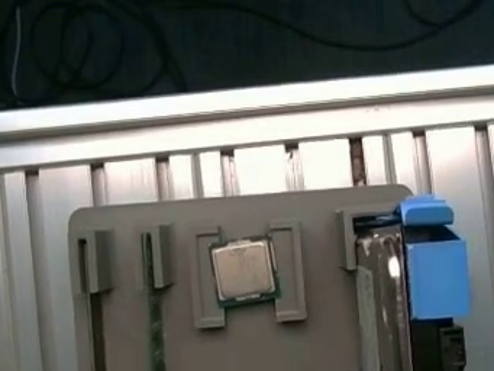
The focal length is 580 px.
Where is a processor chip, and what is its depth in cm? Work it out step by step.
Location: (242, 263)
Edge pixels: (239, 239), (249, 302)
Size in the image = sqrt((249 - 239)**2 + (302 - 239)**2) = 64 px
Physical size ~ 3.7 cm
Depth = focal length * physical size / size in the image = 580 * 3.7 / 64 = 33.5 cm
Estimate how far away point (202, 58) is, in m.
1.21
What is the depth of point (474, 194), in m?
0.36
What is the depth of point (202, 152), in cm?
35.3
